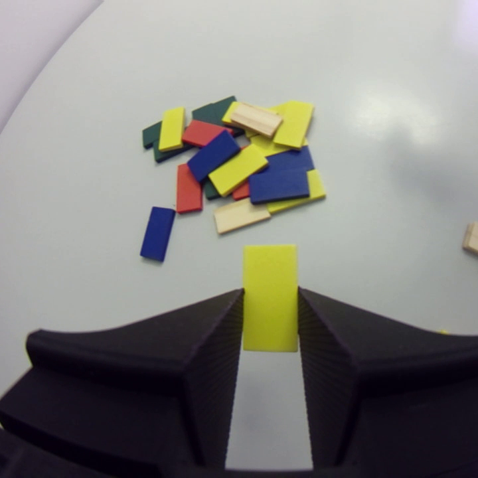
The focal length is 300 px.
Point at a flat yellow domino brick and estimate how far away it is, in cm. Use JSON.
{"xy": [270, 271], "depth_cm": 13.9}
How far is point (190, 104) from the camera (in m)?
0.267
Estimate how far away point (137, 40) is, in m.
0.332
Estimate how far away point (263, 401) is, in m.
0.178
